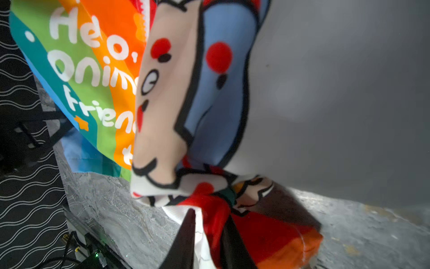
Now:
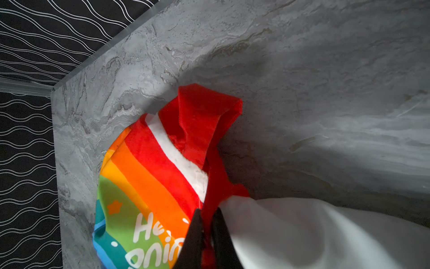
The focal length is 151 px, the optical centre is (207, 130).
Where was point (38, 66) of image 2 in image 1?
out of view
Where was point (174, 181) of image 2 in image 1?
out of view
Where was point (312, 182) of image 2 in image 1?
out of view
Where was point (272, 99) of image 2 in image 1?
out of view
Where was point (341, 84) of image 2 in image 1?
out of view
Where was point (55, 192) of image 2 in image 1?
[37, 93]
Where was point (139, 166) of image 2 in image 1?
out of view
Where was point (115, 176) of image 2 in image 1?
out of view
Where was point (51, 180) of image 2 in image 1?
[30, 78]
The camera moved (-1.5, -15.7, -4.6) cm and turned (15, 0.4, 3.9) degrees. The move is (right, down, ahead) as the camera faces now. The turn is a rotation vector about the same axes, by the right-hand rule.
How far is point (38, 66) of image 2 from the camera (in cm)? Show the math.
In image 1: out of view, so can't triangulate
Depth ~ 42.5 cm
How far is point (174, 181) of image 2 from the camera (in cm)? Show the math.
In image 1: out of view, so can't triangulate
Depth ~ 15.8 cm
